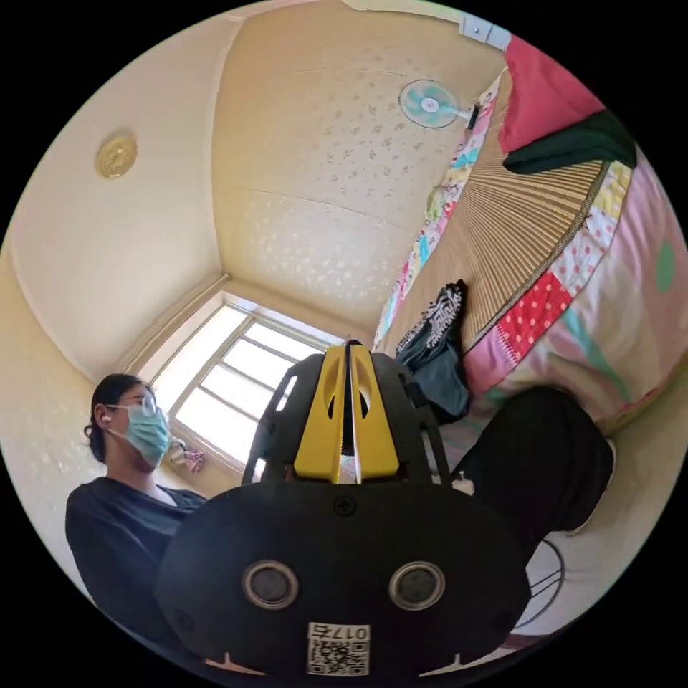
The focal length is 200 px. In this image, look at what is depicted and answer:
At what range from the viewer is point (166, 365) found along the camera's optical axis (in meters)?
2.067

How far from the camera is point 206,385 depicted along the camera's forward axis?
2.096 m

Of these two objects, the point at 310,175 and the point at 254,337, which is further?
the point at 254,337

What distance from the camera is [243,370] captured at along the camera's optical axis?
7.628 feet

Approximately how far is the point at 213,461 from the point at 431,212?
2864mm

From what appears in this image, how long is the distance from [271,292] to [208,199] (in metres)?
1.631

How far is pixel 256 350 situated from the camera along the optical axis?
253.6 cm

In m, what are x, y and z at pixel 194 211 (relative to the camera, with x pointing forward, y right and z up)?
(1.685, -1.827, 1.711)

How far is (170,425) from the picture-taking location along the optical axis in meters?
1.652

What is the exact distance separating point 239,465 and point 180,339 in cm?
190.5

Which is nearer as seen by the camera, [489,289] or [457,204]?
[489,289]

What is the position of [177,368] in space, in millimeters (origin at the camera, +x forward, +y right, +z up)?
(2113, -2204, -236)

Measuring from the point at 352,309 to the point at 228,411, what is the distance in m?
1.961

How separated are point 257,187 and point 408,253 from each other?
182.2cm

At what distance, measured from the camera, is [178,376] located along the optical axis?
2.060 meters

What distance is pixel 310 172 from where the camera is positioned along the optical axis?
4.768 ft

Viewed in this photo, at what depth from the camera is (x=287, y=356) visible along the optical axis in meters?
2.541

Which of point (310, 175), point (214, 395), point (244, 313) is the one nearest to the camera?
point (310, 175)

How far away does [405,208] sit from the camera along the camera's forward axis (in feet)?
4.852

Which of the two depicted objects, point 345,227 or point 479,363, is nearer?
point 479,363

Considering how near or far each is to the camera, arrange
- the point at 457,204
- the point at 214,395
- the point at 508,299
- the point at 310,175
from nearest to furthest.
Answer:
the point at 508,299 → the point at 457,204 → the point at 310,175 → the point at 214,395

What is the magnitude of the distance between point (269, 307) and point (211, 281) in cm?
116.4

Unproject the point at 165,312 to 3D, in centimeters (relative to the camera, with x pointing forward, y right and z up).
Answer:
(205.9, -243.4, 52.1)
